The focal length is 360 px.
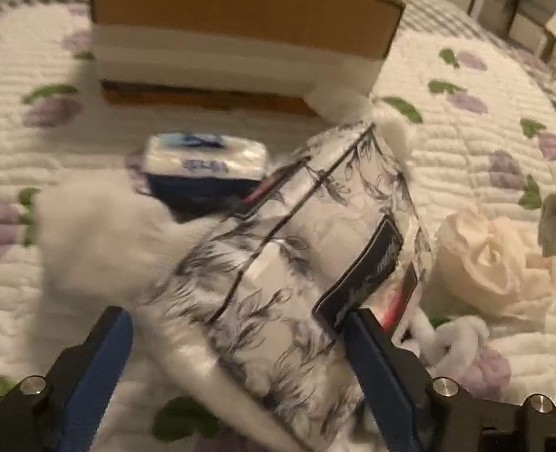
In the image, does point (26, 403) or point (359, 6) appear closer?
point (26, 403)

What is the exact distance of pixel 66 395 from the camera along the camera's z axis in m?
0.06

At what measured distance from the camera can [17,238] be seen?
187 mm

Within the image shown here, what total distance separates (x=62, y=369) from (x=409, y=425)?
81 millimetres

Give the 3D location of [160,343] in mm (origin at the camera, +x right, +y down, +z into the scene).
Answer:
(-34, 35, 100)

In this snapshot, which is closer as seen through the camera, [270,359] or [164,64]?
[270,359]

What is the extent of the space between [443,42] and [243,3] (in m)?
0.34

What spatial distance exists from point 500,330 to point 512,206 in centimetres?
12.8

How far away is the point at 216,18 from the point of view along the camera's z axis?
0.669ft

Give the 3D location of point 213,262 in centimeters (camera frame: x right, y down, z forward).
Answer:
(-1.9, 1.1, 10.6)

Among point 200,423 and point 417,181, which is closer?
point 200,423

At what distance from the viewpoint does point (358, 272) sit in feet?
0.39

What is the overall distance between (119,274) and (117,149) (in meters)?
0.13

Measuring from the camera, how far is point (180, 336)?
0.10m

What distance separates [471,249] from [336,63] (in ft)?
0.52

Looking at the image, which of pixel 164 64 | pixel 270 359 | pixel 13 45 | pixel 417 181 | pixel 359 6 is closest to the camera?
pixel 270 359

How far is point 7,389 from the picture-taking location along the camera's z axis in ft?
0.46

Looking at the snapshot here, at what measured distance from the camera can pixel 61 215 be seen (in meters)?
0.12

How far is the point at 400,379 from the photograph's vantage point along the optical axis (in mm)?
80

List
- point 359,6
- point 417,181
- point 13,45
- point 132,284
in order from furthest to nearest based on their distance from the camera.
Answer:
point 13,45
point 417,181
point 359,6
point 132,284

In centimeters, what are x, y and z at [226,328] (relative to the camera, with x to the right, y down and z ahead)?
(-1.4, 2.9, 9.8)

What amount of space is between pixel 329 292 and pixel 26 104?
0.29m

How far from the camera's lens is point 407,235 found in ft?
0.47
